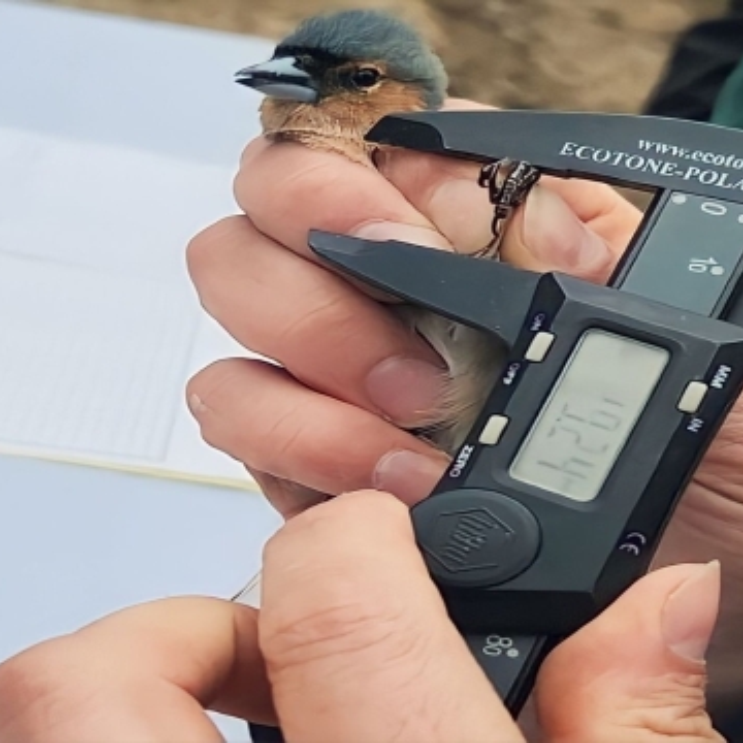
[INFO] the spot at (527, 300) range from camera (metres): 0.206
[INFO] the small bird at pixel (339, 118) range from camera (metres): 0.279
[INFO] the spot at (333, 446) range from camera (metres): 0.234
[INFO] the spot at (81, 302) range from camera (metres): 0.319
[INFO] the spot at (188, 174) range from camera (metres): 0.359
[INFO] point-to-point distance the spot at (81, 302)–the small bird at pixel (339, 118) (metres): 0.059
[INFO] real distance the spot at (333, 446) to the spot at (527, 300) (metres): 0.036
